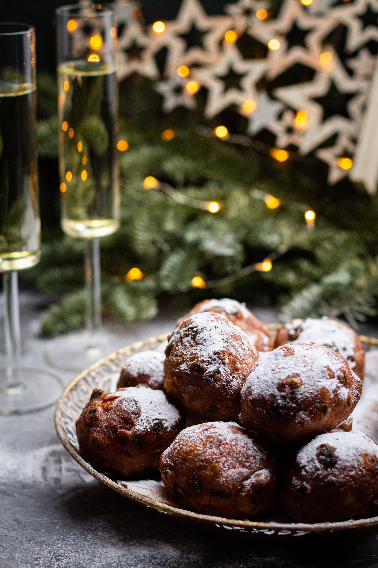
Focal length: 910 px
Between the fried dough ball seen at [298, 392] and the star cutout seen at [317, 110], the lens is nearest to the fried dough ball.
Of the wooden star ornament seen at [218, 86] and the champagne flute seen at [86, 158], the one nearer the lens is the champagne flute.
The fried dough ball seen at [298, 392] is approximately 6 centimeters in width.
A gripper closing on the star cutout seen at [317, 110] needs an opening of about 8 centimeters.
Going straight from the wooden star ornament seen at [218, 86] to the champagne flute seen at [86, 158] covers 24 centimeters.
